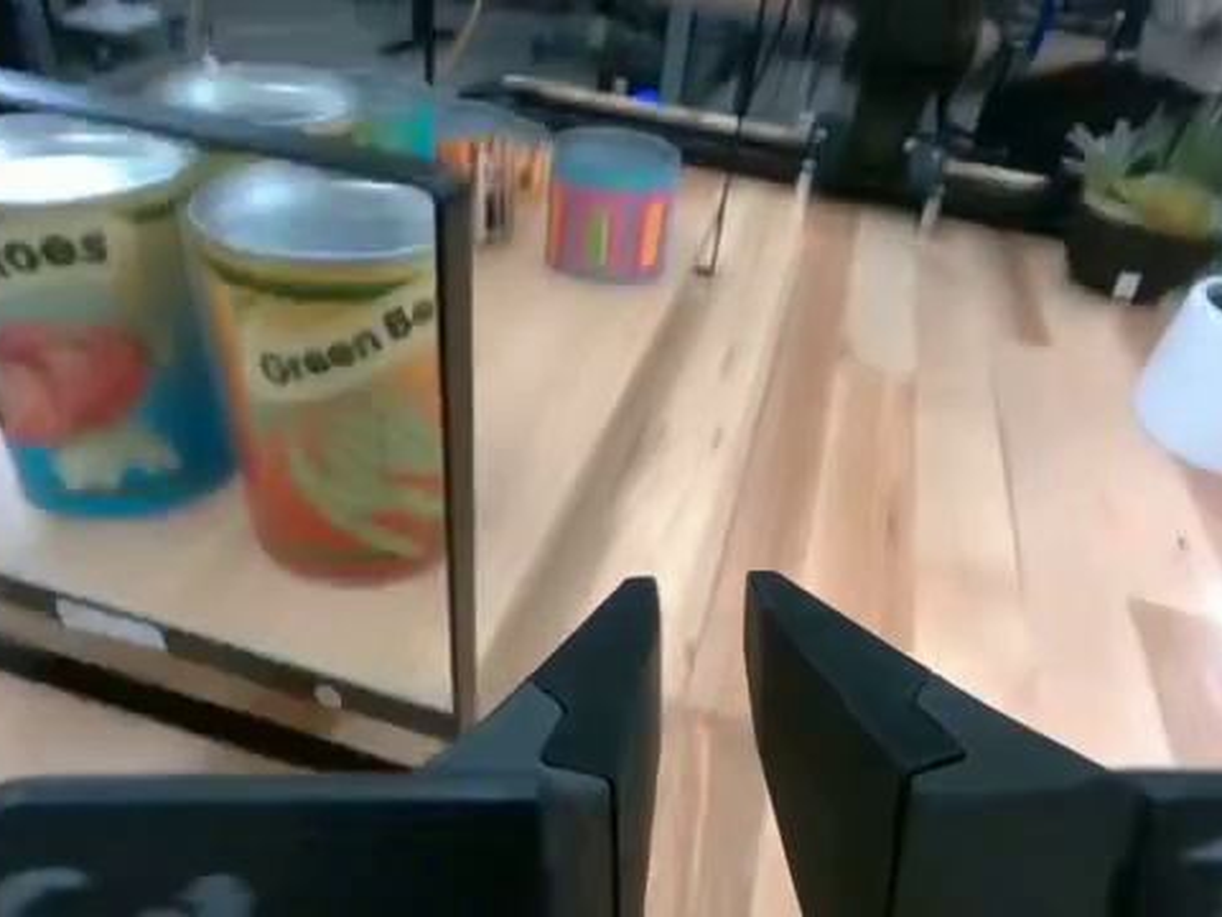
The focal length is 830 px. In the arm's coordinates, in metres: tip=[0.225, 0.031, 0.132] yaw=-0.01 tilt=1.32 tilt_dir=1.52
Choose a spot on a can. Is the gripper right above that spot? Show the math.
Can: pixel (42, 192)
Spot straight below the gripper: below the image
Error right in the image ~ -0.150 m
Error up in the image ~ 0.118 m
Image right, in the arm's axes = (cos(yaw), sin(yaw)) = (cos(-0.01), sin(-0.01)) = (1.000, -0.010)
Image up, in the arm's axes = (-sin(yaw), cos(yaw)) = (0.010, 1.000)
Move = error right * image right + error up * image up = -0.150 * (1.000, -0.010) + 0.118 * (0.010, 1.000) = (-0.149, 0.119) m
New position = tip + move = (0.225, 0.031) + (-0.149, 0.119) = (0.076, 0.150) m
Distance to move = sqrt((-0.149)**2 + 0.119**2) = 0.191 m
Lined up (within 0.02 m)? 0.191 >= 0.02, so no
